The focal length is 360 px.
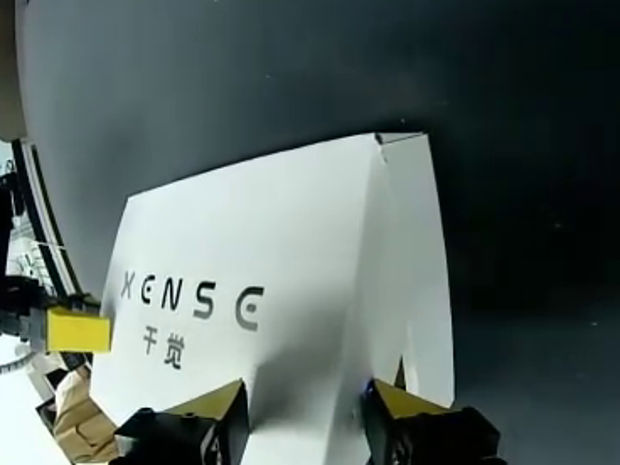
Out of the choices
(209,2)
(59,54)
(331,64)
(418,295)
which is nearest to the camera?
(418,295)

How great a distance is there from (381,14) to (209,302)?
0.140m

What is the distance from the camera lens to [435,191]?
13.8 centimetres

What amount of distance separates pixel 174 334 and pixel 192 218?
54 millimetres

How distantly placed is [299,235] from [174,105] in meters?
0.175

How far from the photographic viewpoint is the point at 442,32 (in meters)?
0.118

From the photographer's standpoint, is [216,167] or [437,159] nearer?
[437,159]

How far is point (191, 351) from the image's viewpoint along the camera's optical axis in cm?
13.6

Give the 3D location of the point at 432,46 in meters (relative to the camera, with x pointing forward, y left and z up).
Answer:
(0.122, -0.048, 0.075)

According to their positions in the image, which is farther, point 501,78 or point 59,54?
point 59,54

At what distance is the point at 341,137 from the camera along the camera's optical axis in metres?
0.162

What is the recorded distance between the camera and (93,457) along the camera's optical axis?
161.4cm

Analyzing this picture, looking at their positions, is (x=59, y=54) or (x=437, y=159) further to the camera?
(x=59, y=54)

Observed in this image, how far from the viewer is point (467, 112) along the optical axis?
124mm

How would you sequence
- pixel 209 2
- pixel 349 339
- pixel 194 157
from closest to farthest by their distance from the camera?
1. pixel 349 339
2. pixel 209 2
3. pixel 194 157

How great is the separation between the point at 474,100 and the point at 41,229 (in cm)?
139.2

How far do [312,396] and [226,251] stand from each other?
2.60 inches

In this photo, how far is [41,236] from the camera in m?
1.032

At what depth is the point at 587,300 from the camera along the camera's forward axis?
0.111 m

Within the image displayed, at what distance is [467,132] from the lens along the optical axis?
12.6 cm

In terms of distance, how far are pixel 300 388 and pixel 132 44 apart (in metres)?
0.292

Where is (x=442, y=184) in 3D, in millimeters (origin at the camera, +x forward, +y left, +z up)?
(140, -55, 21)

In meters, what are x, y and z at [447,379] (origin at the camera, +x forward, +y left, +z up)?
(0.151, -0.066, -0.070)
